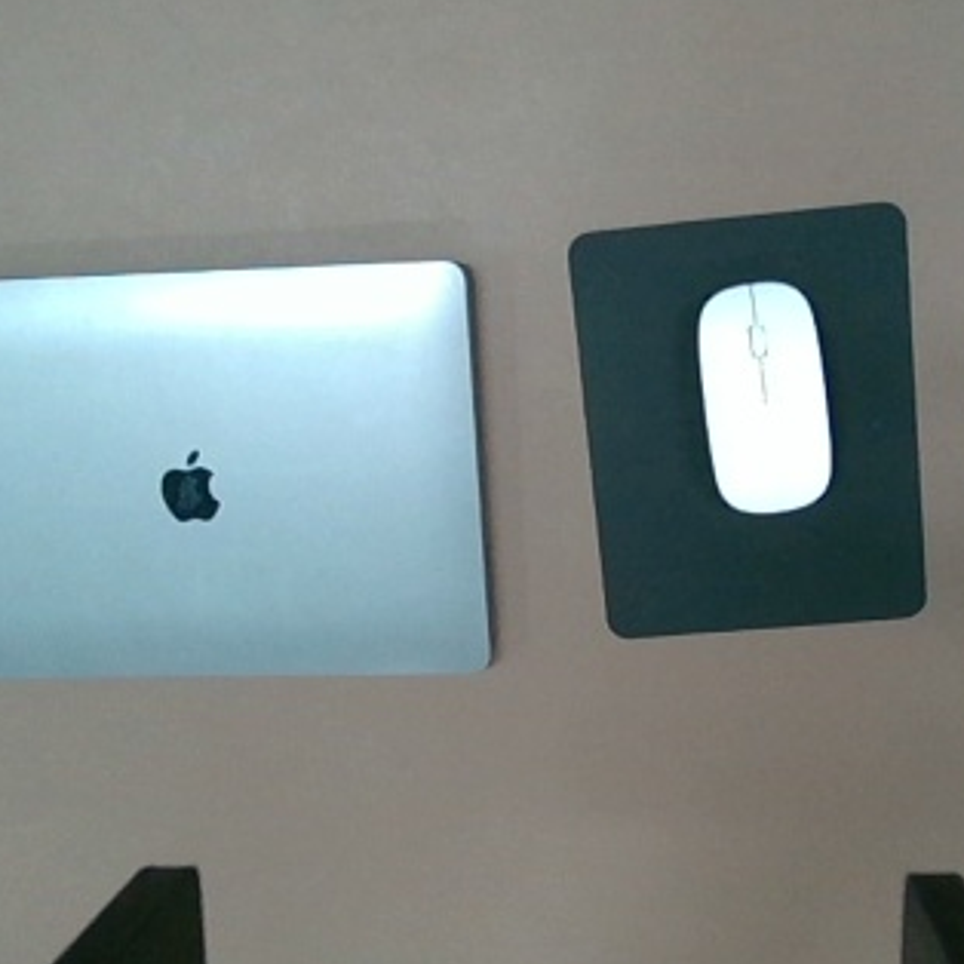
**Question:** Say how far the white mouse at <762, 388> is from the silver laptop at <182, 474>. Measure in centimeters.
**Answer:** 30.1 centimeters

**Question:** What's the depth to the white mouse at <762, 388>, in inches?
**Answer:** 22.6 inches

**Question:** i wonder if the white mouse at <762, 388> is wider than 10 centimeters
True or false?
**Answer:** false

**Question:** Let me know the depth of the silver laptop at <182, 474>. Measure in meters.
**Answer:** 0.614 meters

